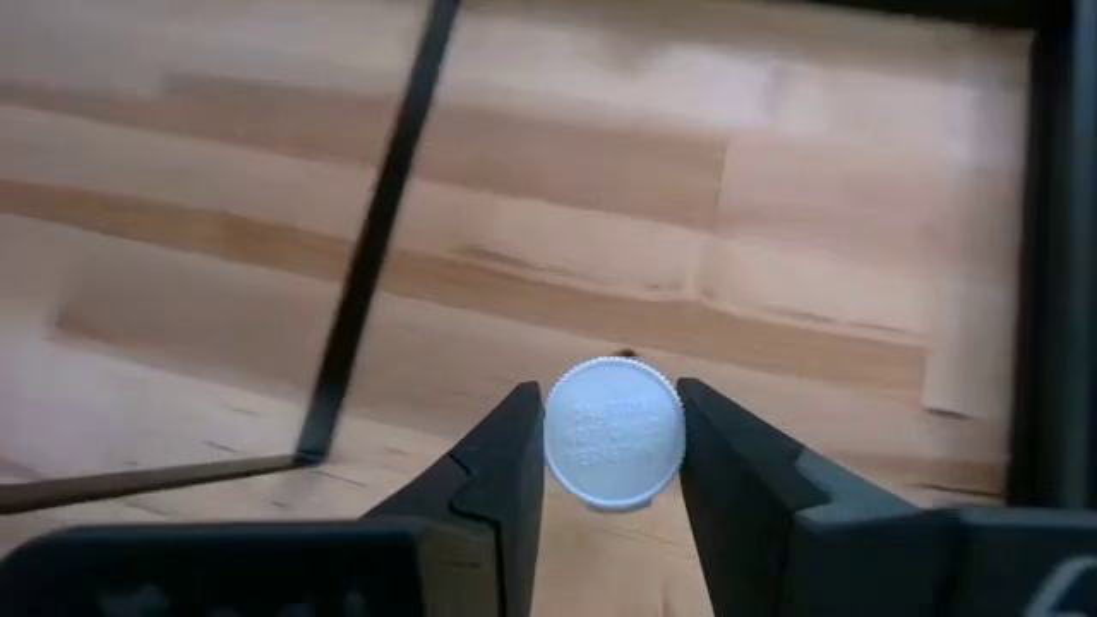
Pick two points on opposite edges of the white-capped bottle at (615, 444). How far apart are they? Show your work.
Physical size ≈ 2.7 cm
Edges: (615, 357), (615, 511)
Size in the image = 511 − 357 = 154 px
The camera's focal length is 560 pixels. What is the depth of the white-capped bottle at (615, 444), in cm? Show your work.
Distance = focal length × physical size / size in the image = 560 × 2.7 / 154 = 9.8 cm
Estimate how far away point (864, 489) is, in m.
0.07
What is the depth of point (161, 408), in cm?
19.5
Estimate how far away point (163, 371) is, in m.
0.20
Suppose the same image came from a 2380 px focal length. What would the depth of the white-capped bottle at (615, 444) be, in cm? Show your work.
Distance = focal length × physical size / size in the image = 2380 × 2.7 / 154 = 41.7 cm
